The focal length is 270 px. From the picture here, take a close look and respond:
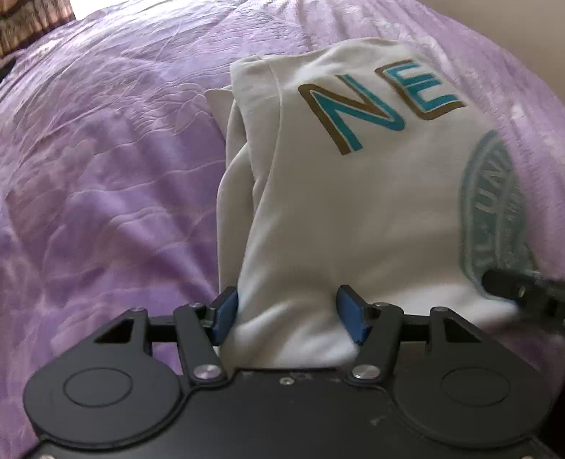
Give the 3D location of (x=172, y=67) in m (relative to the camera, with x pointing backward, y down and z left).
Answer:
(-0.294, -0.222, 0.152)

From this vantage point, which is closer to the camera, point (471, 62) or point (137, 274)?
point (137, 274)

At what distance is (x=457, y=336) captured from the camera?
7.3cm

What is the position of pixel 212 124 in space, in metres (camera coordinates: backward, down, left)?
(-0.210, -0.090, 0.060)

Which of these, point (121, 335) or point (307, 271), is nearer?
point (121, 335)

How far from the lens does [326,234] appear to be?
0.459 feet

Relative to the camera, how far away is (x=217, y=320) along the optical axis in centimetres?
9.8

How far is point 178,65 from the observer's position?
296mm

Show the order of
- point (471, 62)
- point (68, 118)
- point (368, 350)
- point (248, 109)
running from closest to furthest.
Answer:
1. point (368, 350)
2. point (248, 109)
3. point (68, 118)
4. point (471, 62)

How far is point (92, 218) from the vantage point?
17.3cm

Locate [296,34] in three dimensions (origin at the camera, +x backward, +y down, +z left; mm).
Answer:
(-334, -304, -21)

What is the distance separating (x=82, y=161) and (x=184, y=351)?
0.790 ft

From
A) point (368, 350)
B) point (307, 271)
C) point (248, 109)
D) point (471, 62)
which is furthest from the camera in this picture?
point (471, 62)

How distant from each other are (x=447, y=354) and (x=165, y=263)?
0.158m

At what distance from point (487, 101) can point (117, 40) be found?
2.282 ft

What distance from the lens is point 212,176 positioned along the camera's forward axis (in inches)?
7.38

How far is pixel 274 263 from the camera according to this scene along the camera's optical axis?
0.427ft

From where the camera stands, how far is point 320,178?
149mm

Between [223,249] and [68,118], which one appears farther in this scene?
[68,118]

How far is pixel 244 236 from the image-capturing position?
148 millimetres

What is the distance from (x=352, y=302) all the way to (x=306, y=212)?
0.055 meters

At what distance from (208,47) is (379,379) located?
1.423 feet

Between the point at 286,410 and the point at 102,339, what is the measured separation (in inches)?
2.52
